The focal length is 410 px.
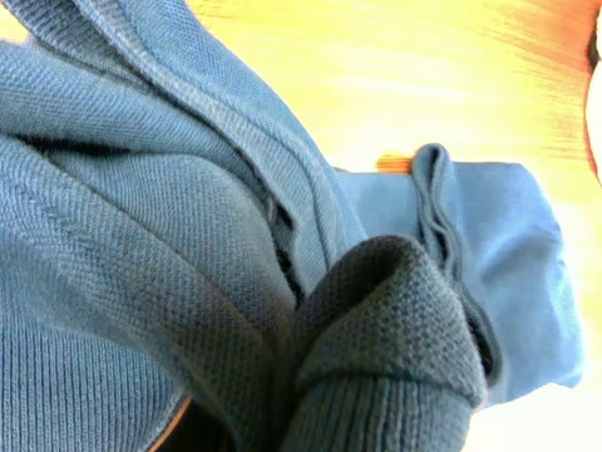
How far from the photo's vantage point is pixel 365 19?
353mm

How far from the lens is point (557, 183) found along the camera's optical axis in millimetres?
463

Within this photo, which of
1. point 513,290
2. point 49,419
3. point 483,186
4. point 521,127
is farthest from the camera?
point 521,127

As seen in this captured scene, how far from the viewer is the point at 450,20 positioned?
41.7 centimetres

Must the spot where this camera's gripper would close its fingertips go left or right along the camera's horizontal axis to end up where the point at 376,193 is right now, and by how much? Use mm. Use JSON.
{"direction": "right", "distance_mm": 65}

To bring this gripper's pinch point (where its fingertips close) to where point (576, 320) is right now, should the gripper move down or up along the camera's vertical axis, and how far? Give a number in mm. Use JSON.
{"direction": "down", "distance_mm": 46}

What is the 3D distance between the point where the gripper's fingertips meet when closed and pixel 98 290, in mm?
49

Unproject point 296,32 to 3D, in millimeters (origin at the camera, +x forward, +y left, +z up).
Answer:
(310, 4, 147)

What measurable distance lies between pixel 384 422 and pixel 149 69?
5.84 inches

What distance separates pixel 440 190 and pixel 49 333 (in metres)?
0.29

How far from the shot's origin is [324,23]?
0.33 meters

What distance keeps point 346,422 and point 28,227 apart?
106 mm

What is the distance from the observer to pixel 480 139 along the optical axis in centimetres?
40.6

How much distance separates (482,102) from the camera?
41.9 centimetres

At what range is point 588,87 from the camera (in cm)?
54.8

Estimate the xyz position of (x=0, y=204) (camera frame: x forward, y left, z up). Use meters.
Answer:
(0.115, 0.092, 0.007)

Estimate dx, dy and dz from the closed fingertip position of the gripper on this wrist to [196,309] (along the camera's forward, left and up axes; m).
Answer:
(0.005, 0.016, 0.013)

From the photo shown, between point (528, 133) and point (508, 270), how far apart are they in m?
0.19

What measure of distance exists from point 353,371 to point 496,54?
0.47m

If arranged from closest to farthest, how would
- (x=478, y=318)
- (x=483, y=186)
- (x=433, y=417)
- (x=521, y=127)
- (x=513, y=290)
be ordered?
(x=433, y=417), (x=478, y=318), (x=513, y=290), (x=483, y=186), (x=521, y=127)

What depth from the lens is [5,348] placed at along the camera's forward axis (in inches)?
4.33

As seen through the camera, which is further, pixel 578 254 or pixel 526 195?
pixel 578 254

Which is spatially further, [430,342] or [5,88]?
[5,88]

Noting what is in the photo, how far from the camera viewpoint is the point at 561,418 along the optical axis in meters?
0.39

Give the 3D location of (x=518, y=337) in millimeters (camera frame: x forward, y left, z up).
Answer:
(329, -167, -86)

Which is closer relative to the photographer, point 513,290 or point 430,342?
point 430,342

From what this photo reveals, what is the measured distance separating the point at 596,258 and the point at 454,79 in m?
0.26
